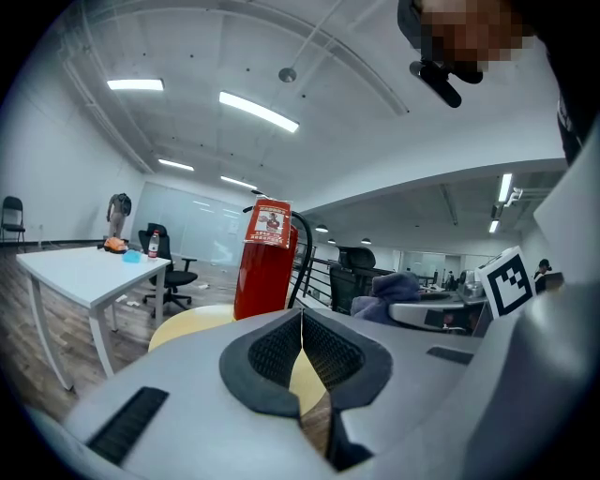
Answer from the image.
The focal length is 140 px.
In this image, the depth of point (x=307, y=295) is roughly 3.0 m.
From the viewpoint of this photo, point (x=272, y=170) is 4.9 m away.
The depth of point (x=430, y=234) exceeds that of point (x=357, y=124) by 2.4 m.
Relative to the camera, point (x=403, y=256) is deeper than point (x=256, y=262) by 5.9 m.
Point (x=335, y=119) is at a depth of 2.3 m.
